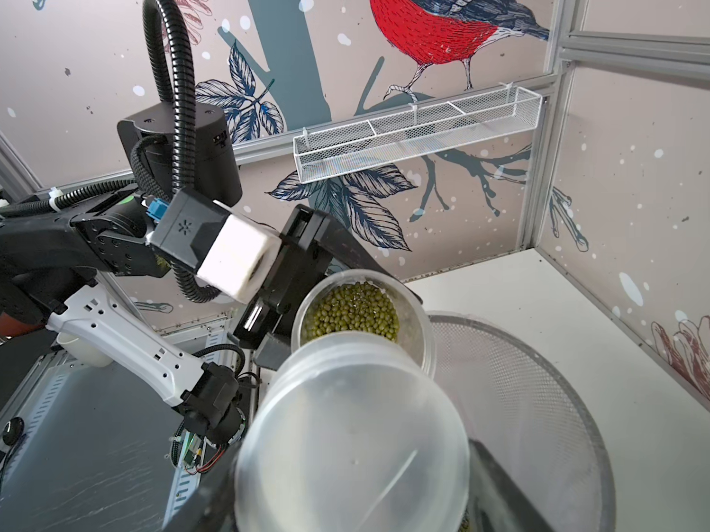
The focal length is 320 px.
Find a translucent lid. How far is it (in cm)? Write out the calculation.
Location: (353, 469)
Edge pixels: (242, 447), (467, 447)
Apparent size = 467 - 242 = 225 px
Actual size ~ 5.9 cm
Distance from the camera = focal length * actual size / apparent size = 320 * 5.9 / 225 = 8.4 cm
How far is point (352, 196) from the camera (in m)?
0.724
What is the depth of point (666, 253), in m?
0.536
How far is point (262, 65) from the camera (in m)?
0.557
